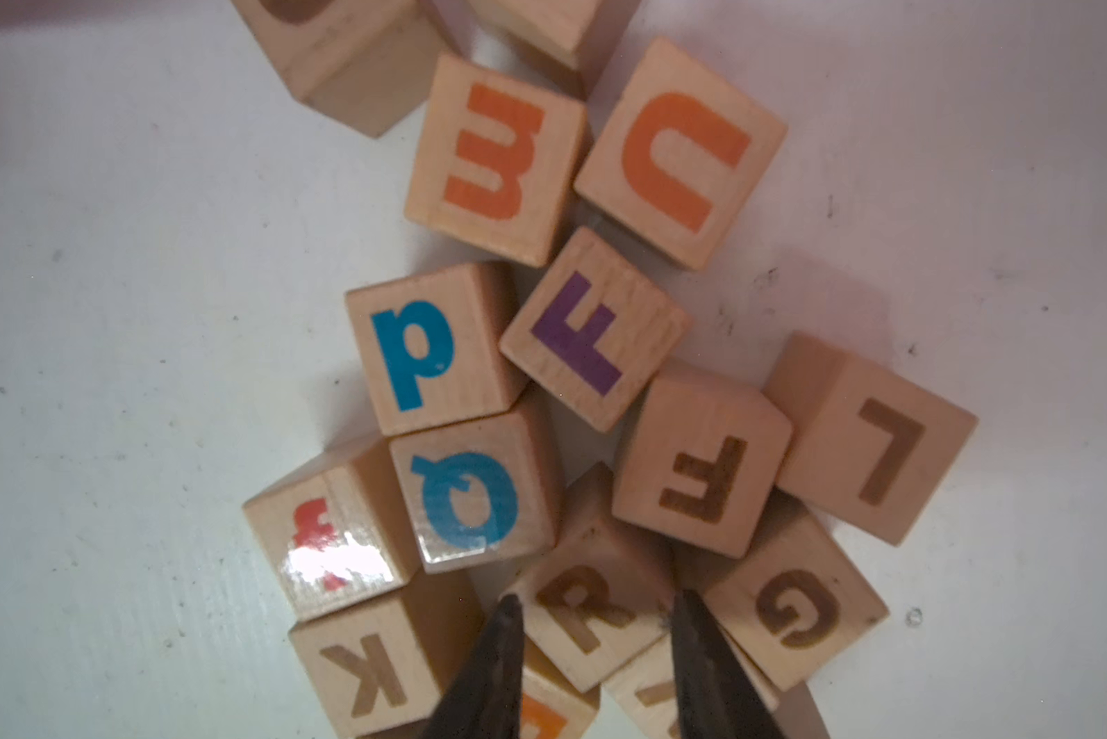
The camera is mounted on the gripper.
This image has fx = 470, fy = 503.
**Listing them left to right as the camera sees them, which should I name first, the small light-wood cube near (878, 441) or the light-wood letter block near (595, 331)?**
The light-wood letter block

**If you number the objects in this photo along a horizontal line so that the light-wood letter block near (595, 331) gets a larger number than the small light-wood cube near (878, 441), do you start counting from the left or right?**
Right

